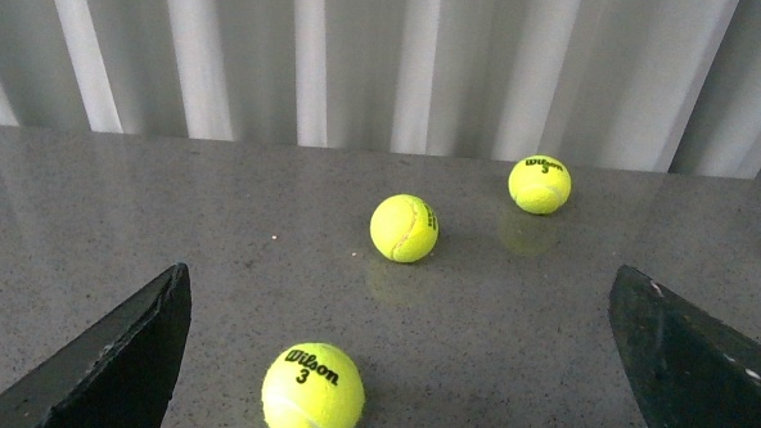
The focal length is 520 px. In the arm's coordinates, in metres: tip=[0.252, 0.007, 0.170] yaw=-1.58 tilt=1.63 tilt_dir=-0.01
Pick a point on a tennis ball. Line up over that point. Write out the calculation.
Tennis ball: at (314, 390)
Going straight down, the gripper lands: below the picture
Gap right in the picture ≈ -0.024 m
Gap up in the picture ≈ 0.148 m
Picture right, in the arm's axes = (cos(yaw), sin(yaw)) = (cos(-1.58), sin(-1.58)) = (-0.009, -1.000)
Picture up, in the arm's axes = (-sin(yaw), cos(yaw)) = (1.000, -0.009)
Move = gap right * picture right + gap up * picture up = -0.024 * (-0.009, -1.000) + 0.148 * (1.000, -0.009) = (0.148, 0.023) m
Target = tip + move = (0.252, 0.007) + (0.148, 0.023) = (0.400, 0.030) m
Distance to move = sqrt(0.148^2 + 0.023^2) = 0.150 m
Lined up already (within 0.02 m)? 0.150 >= 0.02, so no
